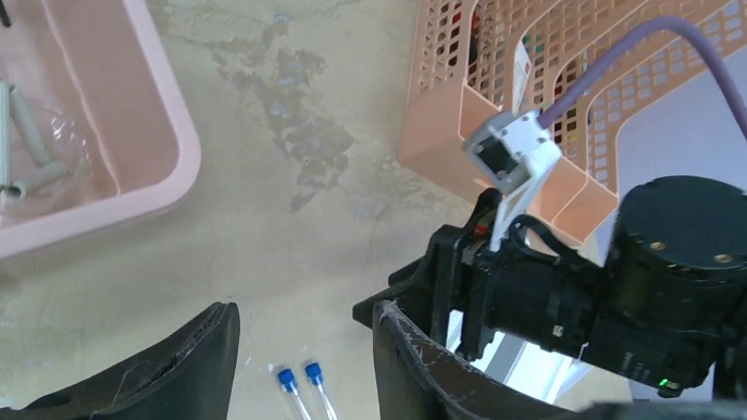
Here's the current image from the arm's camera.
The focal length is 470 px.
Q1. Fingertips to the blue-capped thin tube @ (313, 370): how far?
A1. around 27.8 centimeters

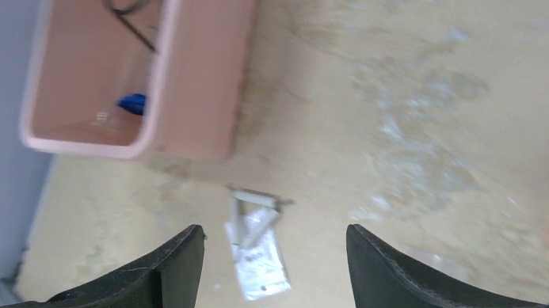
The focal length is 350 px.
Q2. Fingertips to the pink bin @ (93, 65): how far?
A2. around 40.5 centimeters

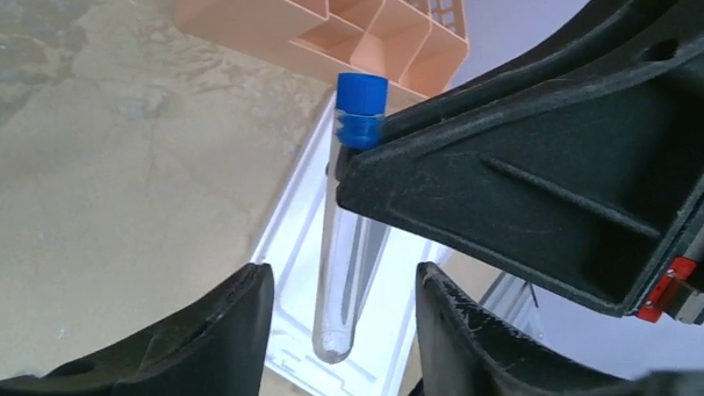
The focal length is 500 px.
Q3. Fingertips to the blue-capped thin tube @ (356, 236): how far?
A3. around 2.3 centimeters

